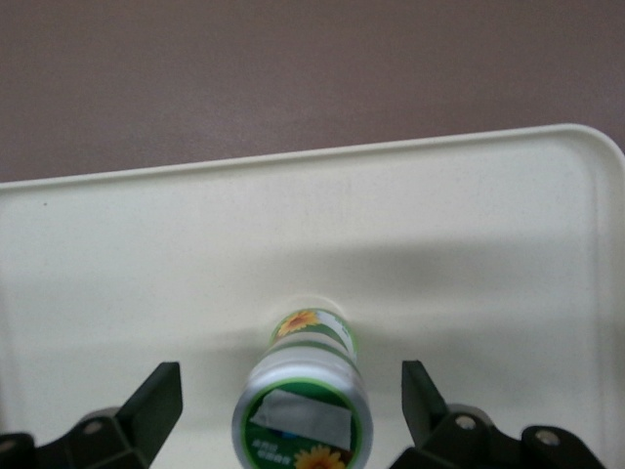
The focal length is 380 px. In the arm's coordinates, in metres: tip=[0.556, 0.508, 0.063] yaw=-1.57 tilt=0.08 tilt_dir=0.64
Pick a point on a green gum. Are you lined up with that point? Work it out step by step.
Green gum: at (305, 405)
Where the gripper would land: (293, 364)
Error right in the picture ≈ 0.006 m
Error up in the picture ≈ -0.008 m
Picture right, in the arm's axes = (cos(yaw), sin(yaw)) = (cos(-1.57), sin(-1.57)) = (0.001, -1.000)
Picture up, in the arm's axes = (-sin(yaw), cos(yaw)) = (1.000, 0.001)
Move = error right · picture right + error up · picture up = 0.006 · (0.001, -1.000) + (-0.008) · (1.000, 0.001) = (-0.008, -0.006) m
Target = tip + move = (0.556, 0.508) + (-0.008, -0.006) = (0.548, 0.502) m
Distance to move = √((-0.008)² + (-0.006)²) = 0.010 m
Lined up (within 0.02 m)? 0.010 < 0.02, so yes
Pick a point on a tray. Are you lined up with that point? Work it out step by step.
Tray: at (147, 254)
Where the gripper would land: (293, 364)
Error right in the picture ≈ -0.094 m
Error up in the picture ≈ 0.039 m
Picture right, in the arm's axes = (cos(yaw), sin(yaw)) = (cos(-1.57), sin(-1.57)) = (0.001, -1.000)
Picture up, in the arm's axes = (-sin(yaw), cos(yaw)) = (1.000, 0.001)
Move = error right · picture right + error up · picture up = -0.094 · (0.001, -1.000) + 0.039 · (1.000, 0.001) = (0.039, 0.094) m
Target = tip + move = (0.556, 0.508) + (0.039, 0.094) = (0.595, 0.602) m
Distance to move = √(0.039² + 0.094²) = 0.102 m
Lined up (within 0.02 m)? 0.102 ≥ 0.02, so no
